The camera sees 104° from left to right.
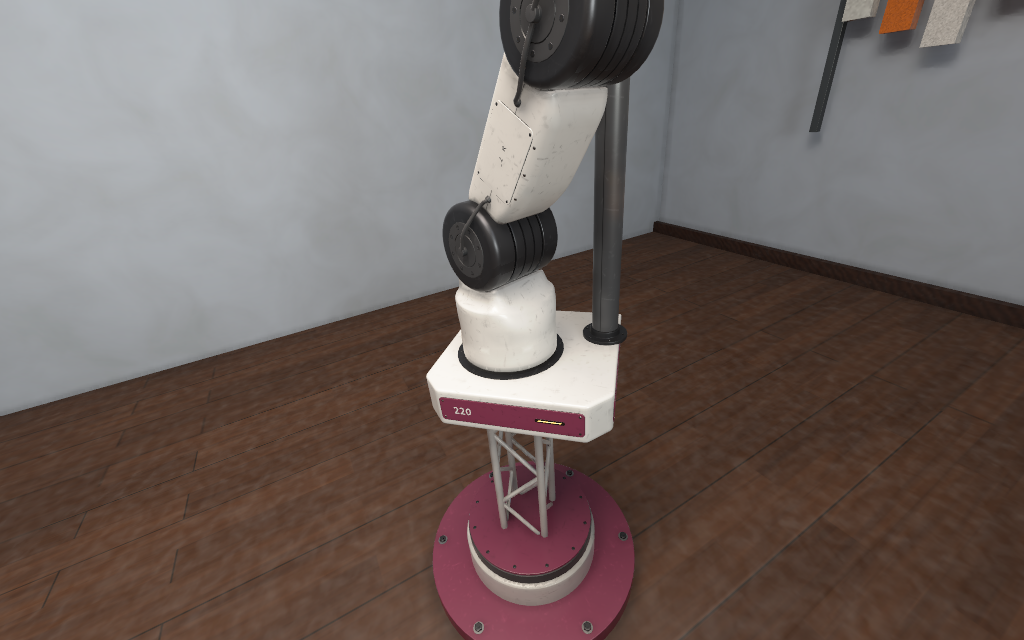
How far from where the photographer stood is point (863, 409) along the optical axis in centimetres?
152.9

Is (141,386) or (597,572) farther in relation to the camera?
(141,386)

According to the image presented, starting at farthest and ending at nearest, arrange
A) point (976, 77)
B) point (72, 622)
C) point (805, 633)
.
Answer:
point (976, 77) > point (72, 622) > point (805, 633)

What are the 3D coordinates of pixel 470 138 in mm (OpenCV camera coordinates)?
(-266, -1161, 2565)

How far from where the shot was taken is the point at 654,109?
319.1 cm

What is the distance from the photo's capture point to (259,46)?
191.3 centimetres

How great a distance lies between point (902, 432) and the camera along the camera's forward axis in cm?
141.6

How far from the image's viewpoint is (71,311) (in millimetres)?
1939

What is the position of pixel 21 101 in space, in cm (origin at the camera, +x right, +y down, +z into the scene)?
(-198.8, -88.6, 162.5)

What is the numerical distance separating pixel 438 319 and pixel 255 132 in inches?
52.96

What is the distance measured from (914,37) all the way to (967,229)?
986 millimetres

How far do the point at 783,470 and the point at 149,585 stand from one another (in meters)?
1.96

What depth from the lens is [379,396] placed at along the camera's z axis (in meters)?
1.85

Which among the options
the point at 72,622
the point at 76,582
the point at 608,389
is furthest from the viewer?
the point at 76,582

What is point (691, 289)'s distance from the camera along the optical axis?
2566 mm

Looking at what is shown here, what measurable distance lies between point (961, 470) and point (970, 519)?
20.8 cm

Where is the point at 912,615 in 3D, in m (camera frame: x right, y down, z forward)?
(0.939, 0.693, 0.940)

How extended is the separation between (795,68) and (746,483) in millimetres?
2546

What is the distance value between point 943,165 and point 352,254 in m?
3.21

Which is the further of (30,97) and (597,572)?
(30,97)

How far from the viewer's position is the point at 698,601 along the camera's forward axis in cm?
100.2

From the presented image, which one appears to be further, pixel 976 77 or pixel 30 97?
pixel 976 77

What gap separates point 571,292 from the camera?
2.67m
